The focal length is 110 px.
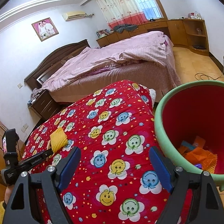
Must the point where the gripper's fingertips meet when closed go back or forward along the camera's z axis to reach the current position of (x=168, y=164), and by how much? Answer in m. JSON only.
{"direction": "back", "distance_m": 0.052}

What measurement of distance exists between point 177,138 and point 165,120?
0.138m

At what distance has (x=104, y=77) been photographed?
0.912m

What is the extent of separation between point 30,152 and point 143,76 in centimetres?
82.7

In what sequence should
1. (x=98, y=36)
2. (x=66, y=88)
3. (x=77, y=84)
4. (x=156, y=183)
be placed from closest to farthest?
(x=156, y=183), (x=77, y=84), (x=66, y=88), (x=98, y=36)

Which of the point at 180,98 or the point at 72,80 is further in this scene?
the point at 72,80

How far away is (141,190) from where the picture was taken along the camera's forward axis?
0.116m

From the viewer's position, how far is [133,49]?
69.5 centimetres

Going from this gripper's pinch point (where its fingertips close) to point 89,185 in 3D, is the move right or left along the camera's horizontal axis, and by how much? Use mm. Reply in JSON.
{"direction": "left", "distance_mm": 47}

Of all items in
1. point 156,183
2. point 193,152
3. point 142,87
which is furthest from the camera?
point 142,87

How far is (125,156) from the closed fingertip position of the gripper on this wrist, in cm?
5.5

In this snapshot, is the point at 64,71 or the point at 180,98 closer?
the point at 180,98

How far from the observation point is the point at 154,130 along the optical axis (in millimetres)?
169

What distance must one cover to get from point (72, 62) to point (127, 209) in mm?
2363

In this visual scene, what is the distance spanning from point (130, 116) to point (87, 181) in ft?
0.526

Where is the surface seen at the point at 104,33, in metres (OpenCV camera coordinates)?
(-0.262, -2.685, 2.855)

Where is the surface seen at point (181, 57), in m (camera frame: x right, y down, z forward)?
(1.310, -1.077, 1.513)

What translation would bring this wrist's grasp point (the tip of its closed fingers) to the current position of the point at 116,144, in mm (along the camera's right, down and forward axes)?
(5, 16, 67)

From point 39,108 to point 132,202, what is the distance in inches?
76.56

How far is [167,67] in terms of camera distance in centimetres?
61.2

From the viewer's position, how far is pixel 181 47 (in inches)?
74.17

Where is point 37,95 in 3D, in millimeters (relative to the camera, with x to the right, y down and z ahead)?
(-1337, -331, 1551)

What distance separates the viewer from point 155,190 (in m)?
0.107

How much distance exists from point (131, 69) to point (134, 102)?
576mm

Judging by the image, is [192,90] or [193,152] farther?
[193,152]

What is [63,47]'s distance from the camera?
206.5 centimetres

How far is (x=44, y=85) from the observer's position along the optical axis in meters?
1.681
